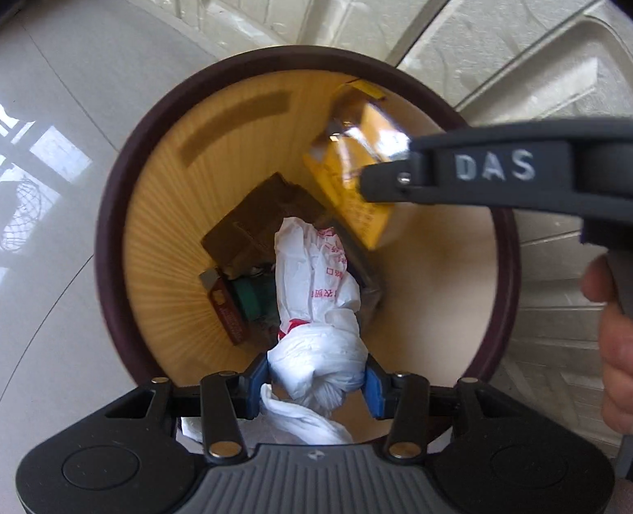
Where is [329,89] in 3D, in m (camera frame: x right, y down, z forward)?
(0.009, -0.116, 0.188)

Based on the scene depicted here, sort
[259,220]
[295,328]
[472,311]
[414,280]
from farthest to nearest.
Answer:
[259,220], [414,280], [472,311], [295,328]

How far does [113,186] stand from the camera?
121 millimetres

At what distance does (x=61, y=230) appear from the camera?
1.081ft

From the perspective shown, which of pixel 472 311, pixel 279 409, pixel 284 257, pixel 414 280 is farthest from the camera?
pixel 414 280

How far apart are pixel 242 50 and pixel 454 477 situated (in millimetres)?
461

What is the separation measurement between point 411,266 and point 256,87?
20.1 cm

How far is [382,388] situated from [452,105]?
0.222m

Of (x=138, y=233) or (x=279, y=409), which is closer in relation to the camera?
(x=279, y=409)

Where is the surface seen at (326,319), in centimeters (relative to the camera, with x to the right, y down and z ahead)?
(0.5, 2.9, 14.1)

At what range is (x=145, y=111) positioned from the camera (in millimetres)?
382

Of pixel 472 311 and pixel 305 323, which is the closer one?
pixel 305 323

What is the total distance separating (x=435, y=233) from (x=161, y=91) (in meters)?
0.452

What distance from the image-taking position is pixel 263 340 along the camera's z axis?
0.323 metres

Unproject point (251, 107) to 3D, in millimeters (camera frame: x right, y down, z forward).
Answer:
(-44, -103, 187)

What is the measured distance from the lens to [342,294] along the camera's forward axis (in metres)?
0.155

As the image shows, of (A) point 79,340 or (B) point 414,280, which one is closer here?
(B) point 414,280

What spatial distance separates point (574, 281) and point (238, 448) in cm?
31.5

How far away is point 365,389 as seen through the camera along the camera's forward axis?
0.119 metres

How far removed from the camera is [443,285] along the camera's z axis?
0.229 meters

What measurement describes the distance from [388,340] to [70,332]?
1.366ft

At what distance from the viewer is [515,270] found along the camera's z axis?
6.73 inches

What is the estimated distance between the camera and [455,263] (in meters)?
0.219
